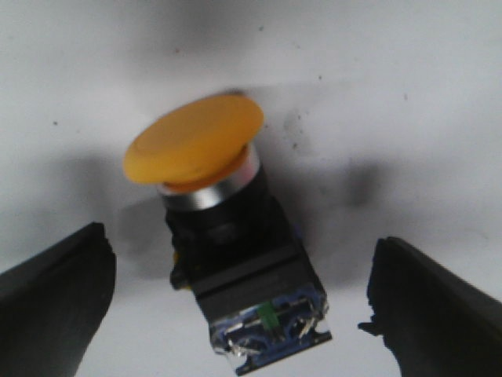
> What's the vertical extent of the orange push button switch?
26mm
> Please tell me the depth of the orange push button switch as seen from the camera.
94mm
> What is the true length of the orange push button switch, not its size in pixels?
39mm
